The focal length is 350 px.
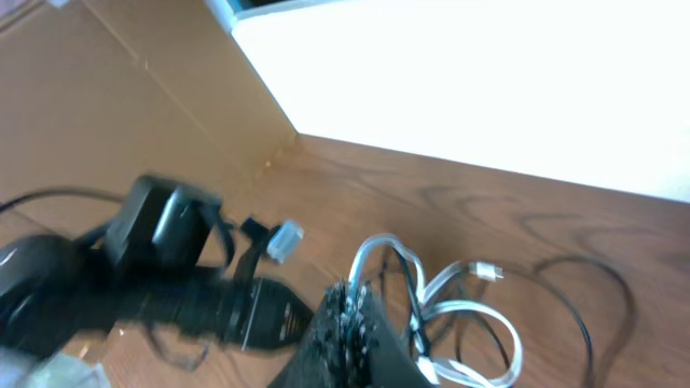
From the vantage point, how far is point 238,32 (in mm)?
892

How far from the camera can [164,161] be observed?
2.817 ft

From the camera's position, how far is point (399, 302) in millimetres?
611

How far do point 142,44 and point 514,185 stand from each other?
2.753 ft

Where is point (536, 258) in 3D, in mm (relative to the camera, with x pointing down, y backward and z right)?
(106, -559, 313)

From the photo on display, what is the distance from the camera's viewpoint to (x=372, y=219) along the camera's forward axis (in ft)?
2.495

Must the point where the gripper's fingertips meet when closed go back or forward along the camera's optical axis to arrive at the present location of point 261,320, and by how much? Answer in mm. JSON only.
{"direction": "forward", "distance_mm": 214}

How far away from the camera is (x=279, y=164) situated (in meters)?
1.056

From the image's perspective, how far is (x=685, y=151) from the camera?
0.460m

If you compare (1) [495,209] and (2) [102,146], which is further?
(2) [102,146]

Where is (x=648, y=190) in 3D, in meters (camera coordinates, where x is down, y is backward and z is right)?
(-0.003, -0.536, 0.475)

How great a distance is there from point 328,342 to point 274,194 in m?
0.925

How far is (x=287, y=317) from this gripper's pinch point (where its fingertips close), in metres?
0.249

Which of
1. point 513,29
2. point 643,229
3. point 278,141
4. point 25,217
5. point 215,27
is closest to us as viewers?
point 513,29

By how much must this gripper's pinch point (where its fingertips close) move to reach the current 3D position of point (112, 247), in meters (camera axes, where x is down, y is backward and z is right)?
(0.008, -0.176, -0.179)

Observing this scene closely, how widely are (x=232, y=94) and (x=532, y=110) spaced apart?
0.726 metres

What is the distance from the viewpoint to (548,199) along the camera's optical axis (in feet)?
2.009

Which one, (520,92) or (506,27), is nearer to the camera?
(506,27)

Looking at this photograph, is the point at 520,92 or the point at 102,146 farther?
the point at 102,146

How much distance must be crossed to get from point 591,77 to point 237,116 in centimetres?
80.3

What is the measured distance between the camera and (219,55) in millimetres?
894

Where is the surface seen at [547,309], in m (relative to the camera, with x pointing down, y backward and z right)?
(0.172, -0.507, 0.300)

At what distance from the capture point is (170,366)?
29.13 inches

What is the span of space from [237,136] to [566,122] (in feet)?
2.562

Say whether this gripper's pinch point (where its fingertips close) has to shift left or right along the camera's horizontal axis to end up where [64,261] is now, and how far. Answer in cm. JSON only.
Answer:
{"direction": "left", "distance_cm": 19.7}

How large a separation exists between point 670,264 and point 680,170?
0.131 m

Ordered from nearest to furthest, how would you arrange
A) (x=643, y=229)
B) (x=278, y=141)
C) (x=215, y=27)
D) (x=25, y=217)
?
(x=643, y=229) < (x=25, y=217) < (x=215, y=27) < (x=278, y=141)
